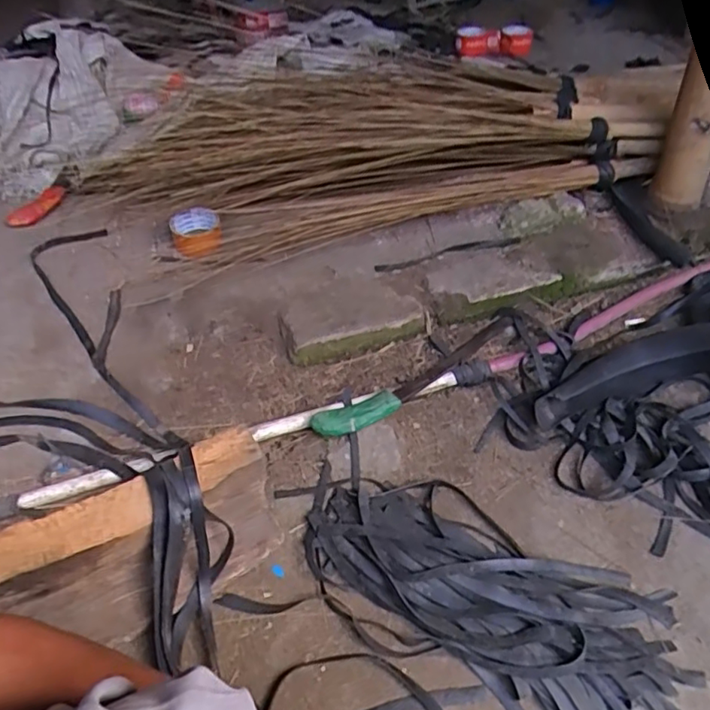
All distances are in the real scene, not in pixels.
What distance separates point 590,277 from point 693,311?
6.28 inches

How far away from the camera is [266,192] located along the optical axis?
37.48 inches

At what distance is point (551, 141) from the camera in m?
0.981

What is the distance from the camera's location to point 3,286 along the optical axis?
35.01 inches

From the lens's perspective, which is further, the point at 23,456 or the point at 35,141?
the point at 35,141

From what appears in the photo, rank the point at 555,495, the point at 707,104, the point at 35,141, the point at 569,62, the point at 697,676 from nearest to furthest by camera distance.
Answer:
the point at 697,676
the point at 555,495
the point at 707,104
the point at 35,141
the point at 569,62

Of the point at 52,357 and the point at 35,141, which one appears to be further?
the point at 35,141

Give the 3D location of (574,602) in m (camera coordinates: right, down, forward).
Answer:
(0.237, 0.267, 0.629)

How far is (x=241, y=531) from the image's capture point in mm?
684

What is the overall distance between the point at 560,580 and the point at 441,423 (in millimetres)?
246

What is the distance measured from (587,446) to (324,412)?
346 millimetres

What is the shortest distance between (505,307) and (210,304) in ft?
1.496

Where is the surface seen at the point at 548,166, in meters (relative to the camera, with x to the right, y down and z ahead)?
(0.337, -0.327, 1.012)

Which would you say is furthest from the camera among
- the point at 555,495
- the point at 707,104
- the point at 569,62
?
the point at 569,62

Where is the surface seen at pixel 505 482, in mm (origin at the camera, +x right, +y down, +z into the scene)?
(192, 163, 744)

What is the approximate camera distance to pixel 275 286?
0.905m

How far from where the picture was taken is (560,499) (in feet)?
2.373

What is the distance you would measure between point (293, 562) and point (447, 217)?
63.0 centimetres

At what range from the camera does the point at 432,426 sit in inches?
31.39

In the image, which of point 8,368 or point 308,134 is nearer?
point 8,368

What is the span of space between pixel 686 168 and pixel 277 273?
680 mm

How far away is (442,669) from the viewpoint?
0.601 meters

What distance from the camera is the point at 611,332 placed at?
904mm
